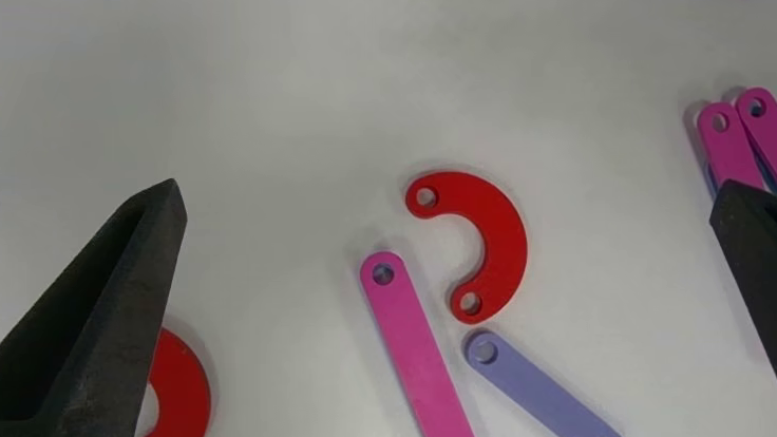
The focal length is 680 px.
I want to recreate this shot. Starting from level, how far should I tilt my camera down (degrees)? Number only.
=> 83
